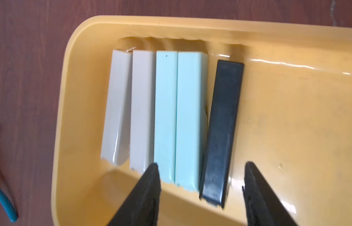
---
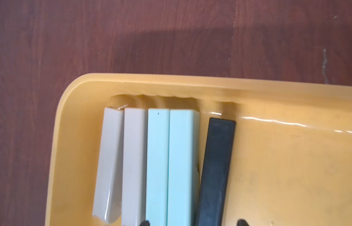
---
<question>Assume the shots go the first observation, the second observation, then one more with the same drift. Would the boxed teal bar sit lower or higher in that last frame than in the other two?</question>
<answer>lower</answer>
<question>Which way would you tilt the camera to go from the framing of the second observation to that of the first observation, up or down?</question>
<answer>down</answer>
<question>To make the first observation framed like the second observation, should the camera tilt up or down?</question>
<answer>up</answer>
